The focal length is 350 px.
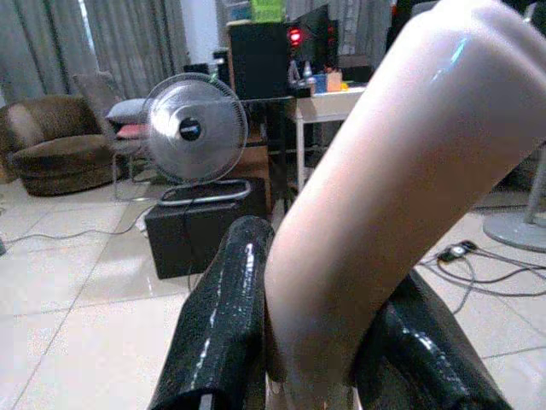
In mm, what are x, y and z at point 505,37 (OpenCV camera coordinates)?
(43, -30, 63)

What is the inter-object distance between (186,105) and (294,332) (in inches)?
51.83

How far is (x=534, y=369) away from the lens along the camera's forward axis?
927 millimetres

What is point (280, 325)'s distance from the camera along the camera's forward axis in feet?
0.213

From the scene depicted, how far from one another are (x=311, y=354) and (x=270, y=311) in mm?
11

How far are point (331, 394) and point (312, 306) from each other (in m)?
0.022

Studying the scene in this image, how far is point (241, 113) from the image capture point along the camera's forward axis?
1.285 metres

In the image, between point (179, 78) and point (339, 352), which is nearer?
point (339, 352)

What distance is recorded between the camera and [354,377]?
69mm

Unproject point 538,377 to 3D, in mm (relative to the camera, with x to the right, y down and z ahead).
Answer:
(706, 464, 906)

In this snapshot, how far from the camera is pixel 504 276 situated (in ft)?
4.124

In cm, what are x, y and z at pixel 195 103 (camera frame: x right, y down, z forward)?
(-28.6, -36.8, 127.7)

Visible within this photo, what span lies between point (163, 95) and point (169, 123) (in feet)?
0.354

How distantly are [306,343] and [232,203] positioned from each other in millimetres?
1297

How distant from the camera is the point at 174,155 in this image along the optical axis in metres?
1.300

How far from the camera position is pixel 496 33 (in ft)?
0.205

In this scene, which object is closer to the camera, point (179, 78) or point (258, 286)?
point (258, 286)

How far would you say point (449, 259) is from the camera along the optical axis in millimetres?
1356

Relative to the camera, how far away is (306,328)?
0.204 ft

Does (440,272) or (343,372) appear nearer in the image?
(343,372)

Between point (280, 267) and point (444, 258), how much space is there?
147.9 centimetres
